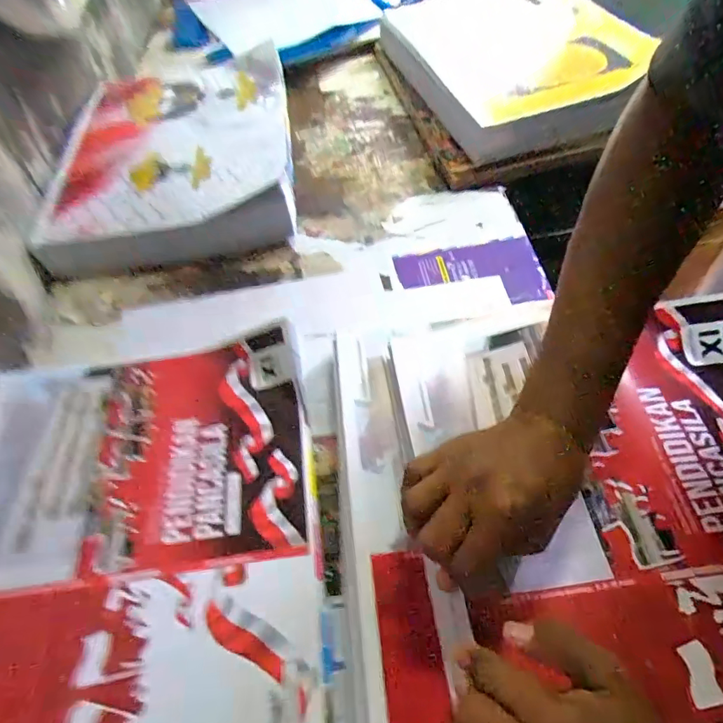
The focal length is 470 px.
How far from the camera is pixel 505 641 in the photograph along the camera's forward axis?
1.015 ft

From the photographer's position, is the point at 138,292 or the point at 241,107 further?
the point at 241,107

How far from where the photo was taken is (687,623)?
0.991ft

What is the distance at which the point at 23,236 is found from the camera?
22.28 inches

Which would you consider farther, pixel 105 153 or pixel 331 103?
pixel 331 103

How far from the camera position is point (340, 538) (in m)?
0.41

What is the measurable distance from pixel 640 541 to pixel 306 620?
0.25m

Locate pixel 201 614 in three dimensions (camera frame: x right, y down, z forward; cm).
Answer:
(-12.4, 19.6, 36.4)

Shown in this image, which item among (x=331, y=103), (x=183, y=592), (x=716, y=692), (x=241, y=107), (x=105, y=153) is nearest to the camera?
(x=716, y=692)

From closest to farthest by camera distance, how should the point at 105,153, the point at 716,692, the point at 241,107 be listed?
the point at 716,692 → the point at 105,153 → the point at 241,107

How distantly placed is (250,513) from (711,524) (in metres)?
0.35

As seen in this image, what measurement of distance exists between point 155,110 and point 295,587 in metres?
0.75

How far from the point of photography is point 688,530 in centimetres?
32.8

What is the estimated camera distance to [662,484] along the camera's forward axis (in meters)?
0.35

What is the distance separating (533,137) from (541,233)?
14.2 cm

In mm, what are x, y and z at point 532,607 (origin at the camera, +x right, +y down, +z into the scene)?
(117, 168, 322)

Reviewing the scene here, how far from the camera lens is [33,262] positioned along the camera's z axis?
1.887 ft

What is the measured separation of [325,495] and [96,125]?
0.65 metres

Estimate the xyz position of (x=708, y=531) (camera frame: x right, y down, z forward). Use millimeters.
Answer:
(242, 119, 328)

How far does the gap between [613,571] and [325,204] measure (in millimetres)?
543

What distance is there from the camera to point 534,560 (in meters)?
0.34

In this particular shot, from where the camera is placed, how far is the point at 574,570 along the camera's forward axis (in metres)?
0.33

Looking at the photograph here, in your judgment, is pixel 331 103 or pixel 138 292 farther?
pixel 331 103
